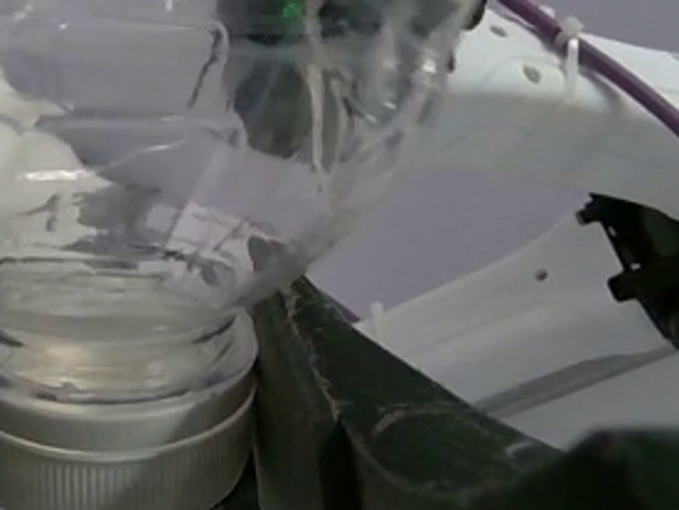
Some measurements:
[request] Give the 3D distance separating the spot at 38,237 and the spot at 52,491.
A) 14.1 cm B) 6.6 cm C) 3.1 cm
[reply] C
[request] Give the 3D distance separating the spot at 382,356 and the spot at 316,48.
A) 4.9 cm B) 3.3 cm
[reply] B
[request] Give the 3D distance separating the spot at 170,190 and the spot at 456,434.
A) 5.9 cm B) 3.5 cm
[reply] B
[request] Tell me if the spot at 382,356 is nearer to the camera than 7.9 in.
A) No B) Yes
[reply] B
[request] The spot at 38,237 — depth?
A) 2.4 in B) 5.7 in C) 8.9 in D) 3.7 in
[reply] D
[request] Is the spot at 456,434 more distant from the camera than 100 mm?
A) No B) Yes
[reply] A
